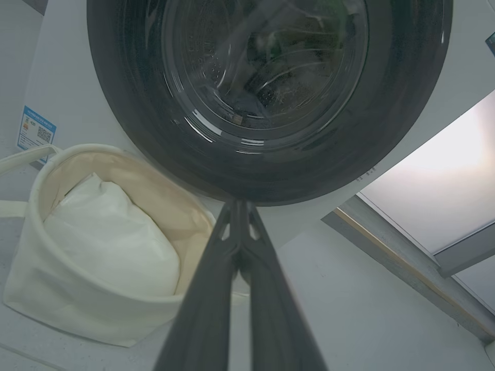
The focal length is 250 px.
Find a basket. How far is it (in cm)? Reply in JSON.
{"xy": [51, 299], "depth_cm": 34.1}
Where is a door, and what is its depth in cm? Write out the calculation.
Position in the image: (133, 102)
Edge pixels: (108, 103), (426, 103)
Apparent span = 426 - 108 = 318 px
Physical span: about 47.8 cm
Distance from the camera = focal length * physical span / apparent span = 250 * 47.8 / 318 = 37.6 cm
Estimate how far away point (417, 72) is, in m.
0.331
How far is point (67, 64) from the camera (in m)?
0.418
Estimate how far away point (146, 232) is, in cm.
52.5
